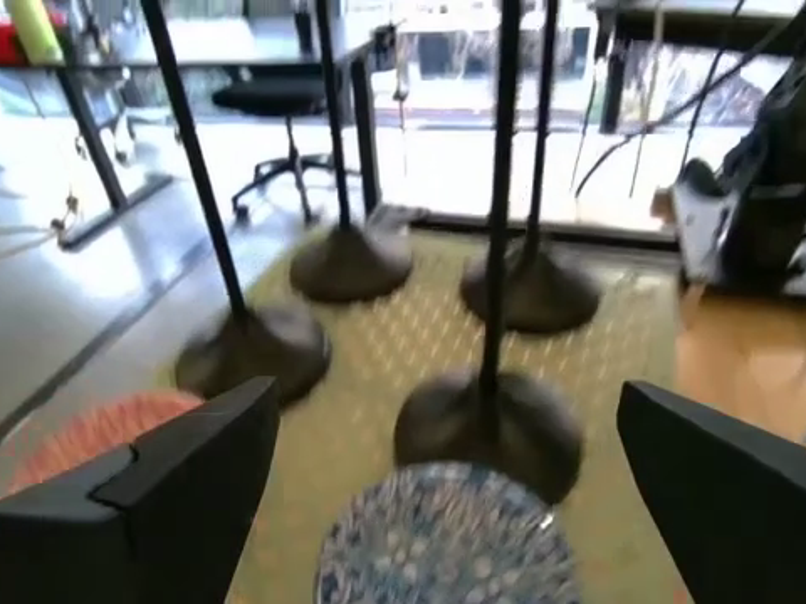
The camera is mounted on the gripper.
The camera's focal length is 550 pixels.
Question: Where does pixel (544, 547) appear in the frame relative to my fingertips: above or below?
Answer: below

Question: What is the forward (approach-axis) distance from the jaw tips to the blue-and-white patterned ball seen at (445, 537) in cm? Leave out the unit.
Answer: 0.7

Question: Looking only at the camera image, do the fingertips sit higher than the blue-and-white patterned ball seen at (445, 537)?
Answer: yes

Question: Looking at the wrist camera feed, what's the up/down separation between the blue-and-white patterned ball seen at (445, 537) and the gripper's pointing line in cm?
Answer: 4.1 down

